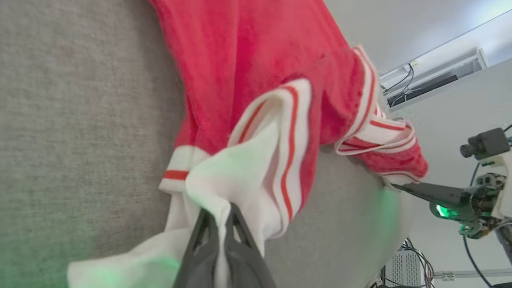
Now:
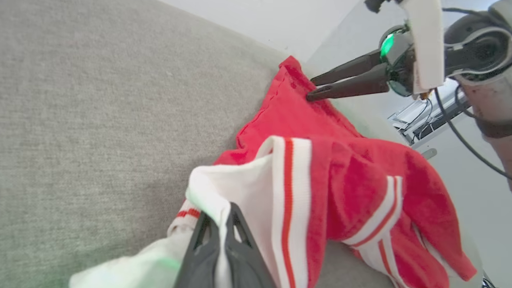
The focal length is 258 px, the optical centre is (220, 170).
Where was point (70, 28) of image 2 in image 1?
out of view
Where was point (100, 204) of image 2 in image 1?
[84, 40]
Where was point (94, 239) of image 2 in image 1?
[76, 74]
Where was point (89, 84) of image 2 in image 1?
out of view
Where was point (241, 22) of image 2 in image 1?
out of view
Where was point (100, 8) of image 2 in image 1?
out of view
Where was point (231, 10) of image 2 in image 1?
out of view
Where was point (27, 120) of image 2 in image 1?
out of view
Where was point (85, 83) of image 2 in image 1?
out of view
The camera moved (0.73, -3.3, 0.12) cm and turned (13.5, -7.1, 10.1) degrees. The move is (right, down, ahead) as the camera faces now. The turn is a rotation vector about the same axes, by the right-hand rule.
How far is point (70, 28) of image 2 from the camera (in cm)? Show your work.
Match in image 1: out of view, so can't triangulate
Estimated depth ≈ 17.0 cm
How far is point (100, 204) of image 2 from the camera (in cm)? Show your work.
Match in image 1: (84, 40)
Lens distortion: small
Corrected for the turn = (84, 40) rotated by (-13.5, 7.1, -10.1) degrees = (118, 133)
Parallax in y = 133 - 204 = -71 px
Pixels from centre = 133 - 170 = -37 px
Depth = (focal length * move down - pixels from centre * move ahead) / parallax = (258 * (-3.3) - (-37) * 0.12) / (-71) = (-851.4 - (-4.44)) / (-71) = -846.96 / (-71) = 11.9 cm
